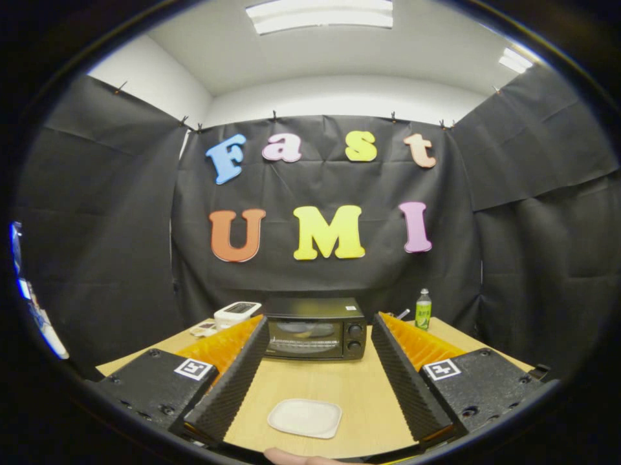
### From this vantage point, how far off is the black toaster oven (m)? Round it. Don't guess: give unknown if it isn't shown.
Approx. 0.51 m

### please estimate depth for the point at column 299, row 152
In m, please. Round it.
Approx. 1.16 m

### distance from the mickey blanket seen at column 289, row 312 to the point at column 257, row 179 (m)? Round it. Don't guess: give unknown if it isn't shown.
unknown

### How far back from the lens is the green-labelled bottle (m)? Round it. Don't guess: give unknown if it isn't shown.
Approx. 0.64 m

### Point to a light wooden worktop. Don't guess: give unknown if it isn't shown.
column 357, row 387

